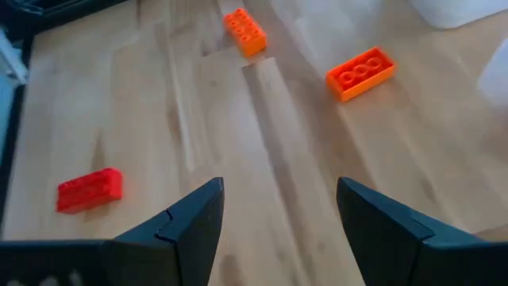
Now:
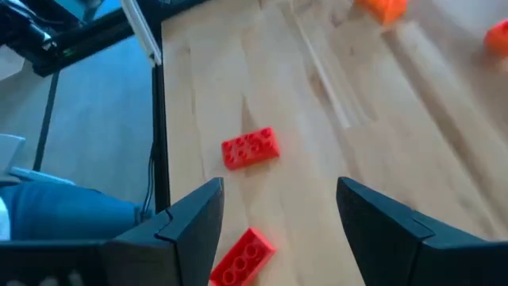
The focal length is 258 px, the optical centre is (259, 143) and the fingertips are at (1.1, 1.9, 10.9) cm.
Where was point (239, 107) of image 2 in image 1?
[92, 143]
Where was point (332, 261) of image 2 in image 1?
out of view
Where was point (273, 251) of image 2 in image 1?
out of view
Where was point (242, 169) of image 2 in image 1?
[82, 212]
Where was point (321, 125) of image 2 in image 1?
[168, 167]
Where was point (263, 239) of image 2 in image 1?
out of view
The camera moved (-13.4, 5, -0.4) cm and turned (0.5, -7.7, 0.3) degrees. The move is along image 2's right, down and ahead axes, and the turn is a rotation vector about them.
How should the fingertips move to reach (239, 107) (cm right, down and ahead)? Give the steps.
In image 1: (92, 143)
Lens distortion: small
Without the rotation = (92, 143) rotated by (-0.5, 7.7, -0.3) degrees = (138, 146)
Disparity in x = 138 - 239 = -101 px
Pixels from centre = 138 - 259 = -121 px
Depth = (focal length * move right - pixels from centre * move ahead) / disparity = (258 * (-13.4) - (-121) * (-0.4)) / (-101) = (-3457.2 - 48.4) / (-101) = -3505.6 / (-101) = 34.7 cm
Right of the camera = (x - centre x) * depth / focal length = (239 - 259) * 34.7 / 258 = -2.7 cm
Down from the camera = (y - centre y) * depth / focal length = (107 - 143) * 34.7 / 258 = -4.8 cm
Offset = (right, down, depth) - fingertips = (-2.7, -4.8, 34.7) - (1.1, 1.9, 10.9) = (-3.8, -6.7, 23.8) cm
Is that point where the fingertips would close? no
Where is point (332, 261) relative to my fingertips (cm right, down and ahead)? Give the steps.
In image 1: out of view, so can't triangulate
Depth ~ 24.2 cm
Right of the camera = (x - centre x) * depth / focal length = (332 - 259) * 24.2 / 258 = 6.8 cm
Down from the camera = (y - centre y) * depth / focal length = (261 - 143) * 24.2 / 258 = 11.1 cm
Offset = (right, down, depth) - fingertips = (6.8, 11.1, 24.2) - (1.1, 1.9, 10.9) = (5.7, 9.2, 13.3) cm
Is that point where the fingertips would close? no
